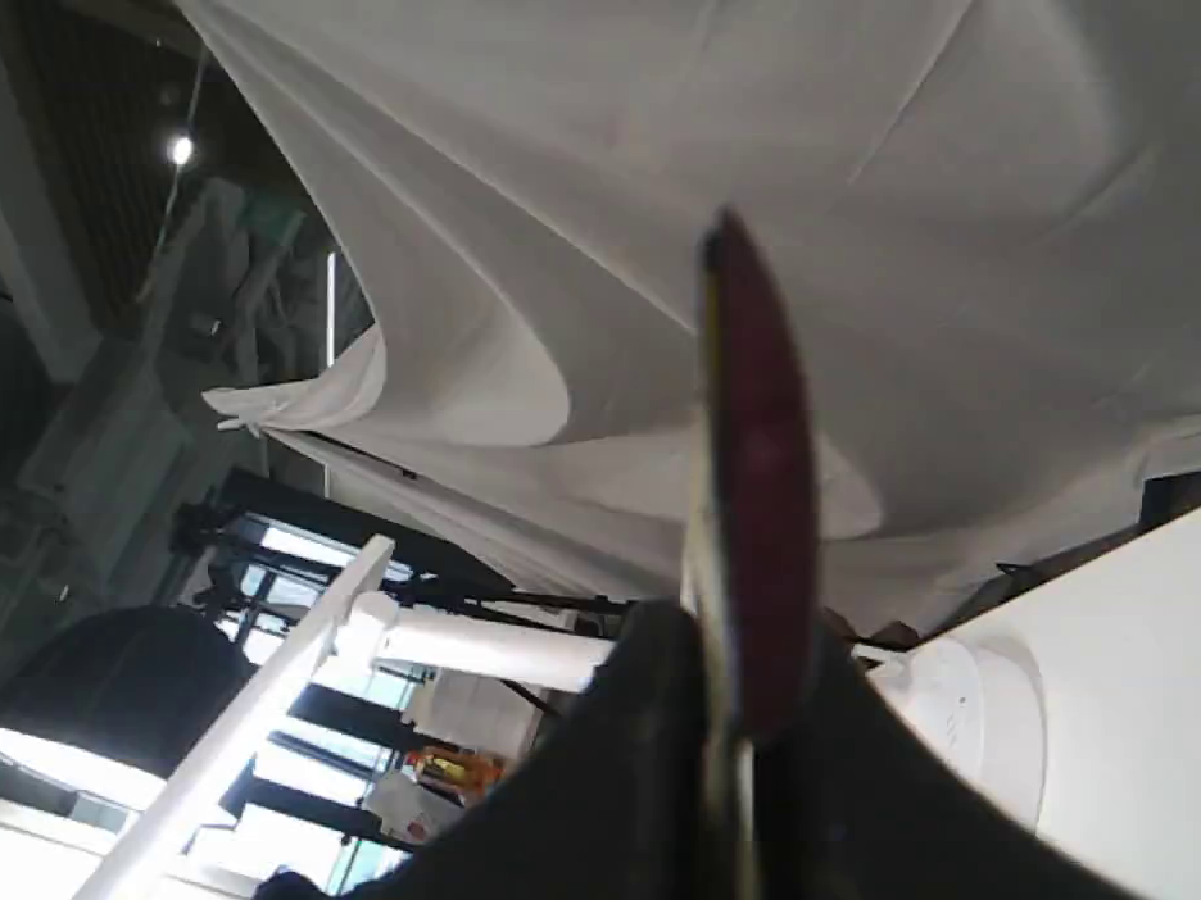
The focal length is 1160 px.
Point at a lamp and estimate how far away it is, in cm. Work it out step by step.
Position in the image: (98, 719)
Edge pixels: (49, 780), (180, 611)
Size in pixels = √((180 − 49)² + (780 − 611)²) = 214 px
Actual size ≈ 66.1 cm
Depth = focal length × actual size / size in pixels = 1160 × 66.1 / 214 = 358.3 cm
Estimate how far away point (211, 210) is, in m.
6.22
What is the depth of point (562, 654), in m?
0.55
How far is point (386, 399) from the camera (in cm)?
261.2
